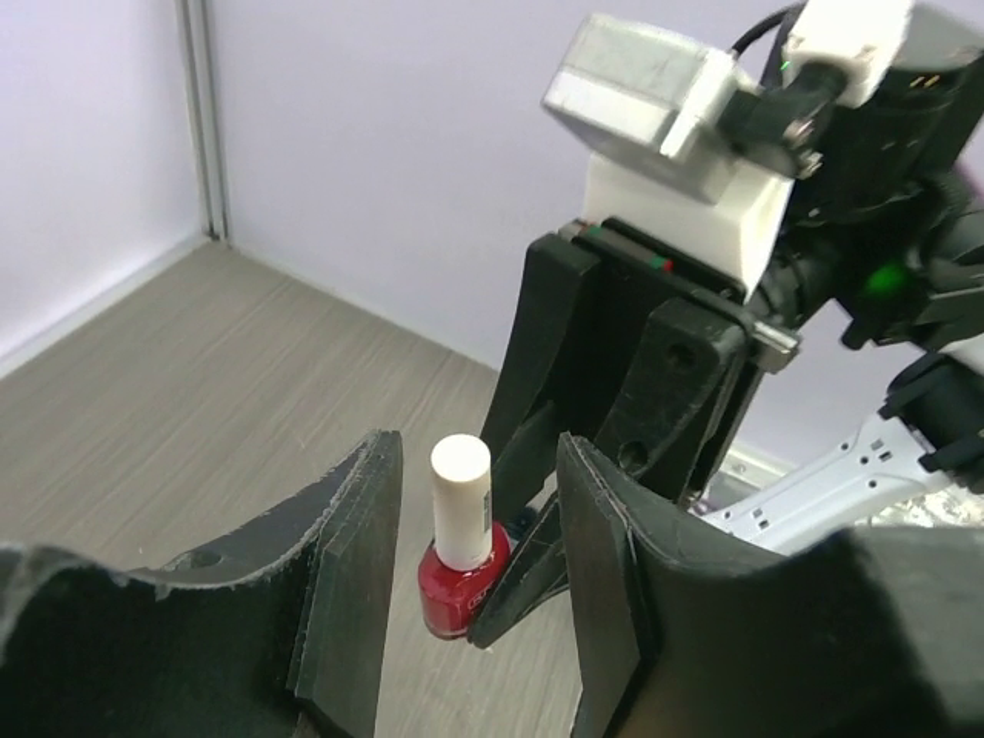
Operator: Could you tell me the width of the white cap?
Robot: Approx. 15 mm
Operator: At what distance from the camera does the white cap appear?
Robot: Approx. 149 mm
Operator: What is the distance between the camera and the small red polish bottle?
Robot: Approx. 172 mm
